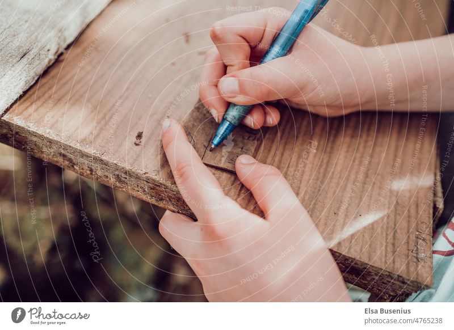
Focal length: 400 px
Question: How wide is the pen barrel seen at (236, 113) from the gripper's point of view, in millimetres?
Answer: I'd estimate 11 mm.

